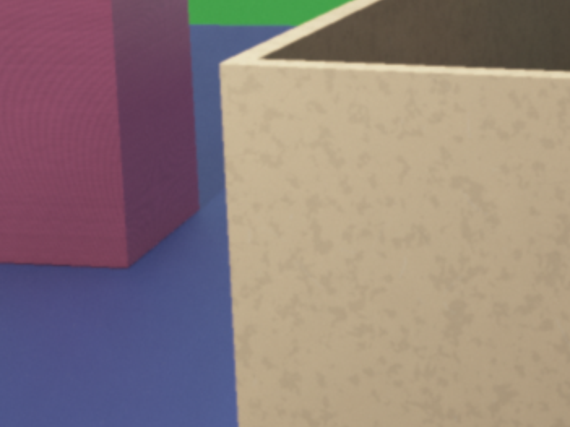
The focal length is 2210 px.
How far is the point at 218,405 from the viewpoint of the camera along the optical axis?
2954mm

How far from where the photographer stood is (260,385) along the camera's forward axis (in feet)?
1.840

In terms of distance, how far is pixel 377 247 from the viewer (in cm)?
53.8

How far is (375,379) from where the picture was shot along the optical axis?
547 mm

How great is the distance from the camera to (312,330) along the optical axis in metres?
0.551

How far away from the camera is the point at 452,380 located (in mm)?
539

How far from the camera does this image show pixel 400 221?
1.751ft

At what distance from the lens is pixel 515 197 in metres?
0.520

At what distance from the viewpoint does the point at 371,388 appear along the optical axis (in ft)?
1.800
